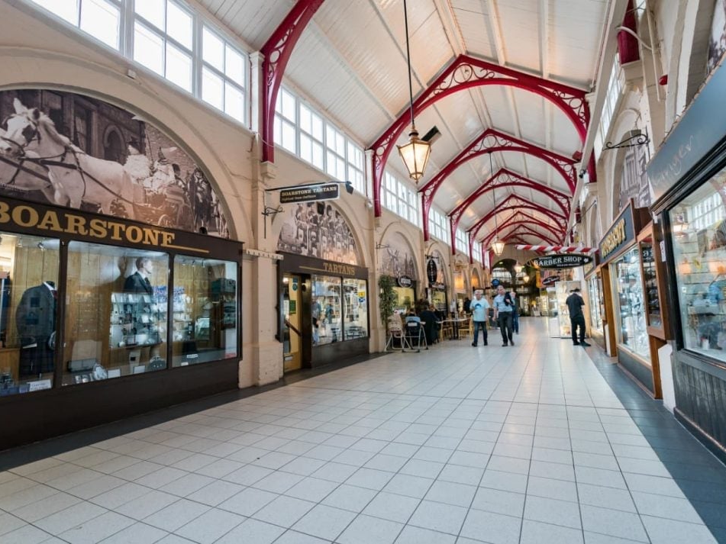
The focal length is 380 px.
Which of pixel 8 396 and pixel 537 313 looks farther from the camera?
pixel 537 313

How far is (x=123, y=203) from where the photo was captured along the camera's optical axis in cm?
482

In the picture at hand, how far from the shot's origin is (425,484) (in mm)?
2632

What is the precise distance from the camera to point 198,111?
598 cm

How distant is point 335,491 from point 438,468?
83cm

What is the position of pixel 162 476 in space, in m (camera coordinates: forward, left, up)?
(2.97, 1.57, -1.60)

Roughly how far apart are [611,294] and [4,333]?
30.6 feet

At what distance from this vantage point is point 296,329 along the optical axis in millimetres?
8503

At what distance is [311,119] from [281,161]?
6.54 feet

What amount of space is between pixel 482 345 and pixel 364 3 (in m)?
9.32

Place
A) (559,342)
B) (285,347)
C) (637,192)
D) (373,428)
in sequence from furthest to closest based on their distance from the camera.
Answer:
1. (559,342)
2. (285,347)
3. (637,192)
4. (373,428)

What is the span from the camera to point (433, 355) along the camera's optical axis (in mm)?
9502

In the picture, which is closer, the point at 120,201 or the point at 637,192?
the point at 120,201

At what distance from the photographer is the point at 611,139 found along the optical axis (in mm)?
7065

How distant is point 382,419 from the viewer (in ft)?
14.1

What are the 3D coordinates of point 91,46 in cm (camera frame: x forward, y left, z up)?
(457, 327, 272)

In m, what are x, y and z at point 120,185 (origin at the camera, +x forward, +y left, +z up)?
(4.81, 3.08, 1.09)

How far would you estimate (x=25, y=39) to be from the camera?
398 centimetres

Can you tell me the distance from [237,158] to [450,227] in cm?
1570

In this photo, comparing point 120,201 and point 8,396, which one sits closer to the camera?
point 8,396

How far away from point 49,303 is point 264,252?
10.9 ft

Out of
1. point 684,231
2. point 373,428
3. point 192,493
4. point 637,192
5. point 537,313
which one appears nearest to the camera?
point 192,493

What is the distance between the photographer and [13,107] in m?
3.88
